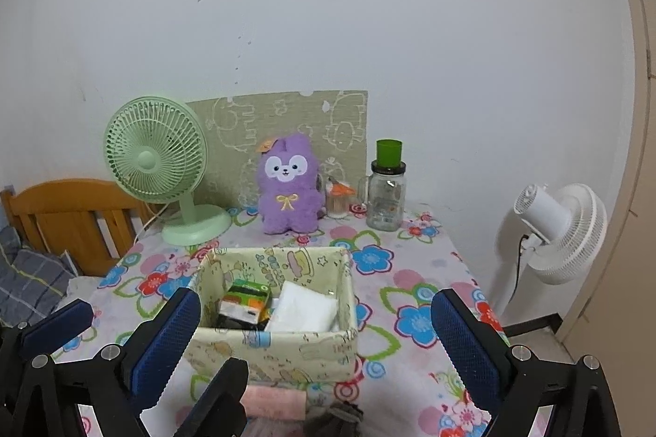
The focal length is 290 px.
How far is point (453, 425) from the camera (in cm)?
22.2
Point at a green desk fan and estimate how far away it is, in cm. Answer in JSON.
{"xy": [158, 170], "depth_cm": 46.2}
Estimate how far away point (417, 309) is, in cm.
39.5
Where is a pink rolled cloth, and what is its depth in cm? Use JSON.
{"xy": [275, 402], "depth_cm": 26.5}
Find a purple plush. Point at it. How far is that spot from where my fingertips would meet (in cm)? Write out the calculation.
Where the fingertips would meet: pixel (317, 289), depth: about 12.9 cm
Purple plush: pixel (289, 187), depth: about 59.1 cm
Ahead = object depth - fingertip depth = 59.1 - 12.9 = 46.2 cm
Right of the fingertips: about -5.3 cm
Down from the fingertips: about -8.4 cm
Distance = sqrt(ahead^2 + right^2 + down^2) = sqrt(46.2^2 + (-5.3)^2 + (-8.4)^2) = 47.3 cm
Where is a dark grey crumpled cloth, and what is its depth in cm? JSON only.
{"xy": [334, 425], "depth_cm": 21.9}
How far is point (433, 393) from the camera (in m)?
0.265
